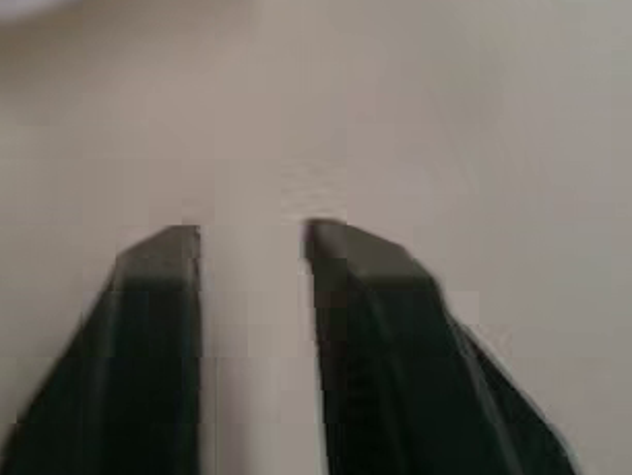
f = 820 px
From the look of it, the spot at (13, 449) is 0.062 meters from the camera.
The spot at (339, 385) and the spot at (383, 405) are 0.013 meters apart.
distance from the spot at (548, 455) to the spot at (13, 449) is roughly 0.042 meters
